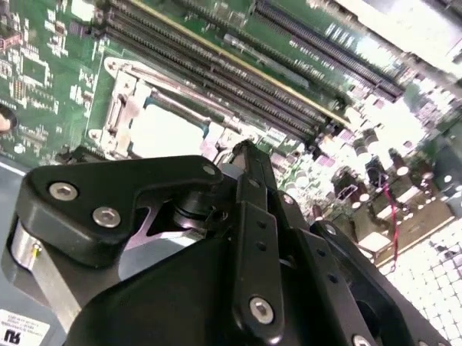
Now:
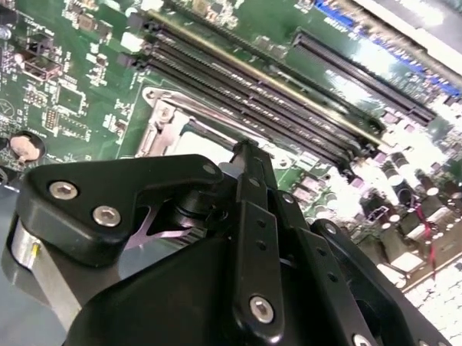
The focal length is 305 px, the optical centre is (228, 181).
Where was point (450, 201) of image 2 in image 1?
[423, 182]
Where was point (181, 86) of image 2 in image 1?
[141, 56]
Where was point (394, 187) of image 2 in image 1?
[365, 166]
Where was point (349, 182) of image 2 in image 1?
[314, 159]
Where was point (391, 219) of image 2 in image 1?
[360, 198]
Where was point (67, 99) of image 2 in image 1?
[31, 69]
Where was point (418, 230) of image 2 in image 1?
[388, 210]
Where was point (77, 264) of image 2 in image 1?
on the gripper
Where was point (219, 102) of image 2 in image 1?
[181, 74]
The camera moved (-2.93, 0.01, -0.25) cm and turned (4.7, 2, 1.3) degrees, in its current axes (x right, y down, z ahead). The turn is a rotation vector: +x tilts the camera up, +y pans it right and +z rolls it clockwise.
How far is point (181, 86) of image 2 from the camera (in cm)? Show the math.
Same point in image 1: (141, 56)
Lens distortion: small
Without the rotation = (141, 56) rotated by (-4.7, -2, -1.3) degrees = (130, 85)
Shift in x = 130 - 181 = -51 px
Pixels from centre = 130 - 228 = -98 px
Depth = (focal length * move right - pixels from centre * move ahead) / shift = (305 * (-2.93) - (-98) * (-0.25)) / (-51) = (-893.65 - 24.5) / (-51) = -918.15 / (-51) = 18.0 cm
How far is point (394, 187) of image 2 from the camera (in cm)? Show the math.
Same point in image 1: (365, 166)
Lens distortion: small
Without the rotation = (365, 166) rotated by (-4.7, -2, -1.3) degrees = (352, 188)
Shift in x = 352 - 394 = -42 px
Pixels from centre = 352 - 228 = 124 px
Depth = (focal length * move right - pixels from centre * move ahead) / shift = (305 * (-2.93) - 124 * (-0.25)) / (-42) = (-893.65 - (-31)) / (-42) = -862.65 / (-42) = 20.5 cm
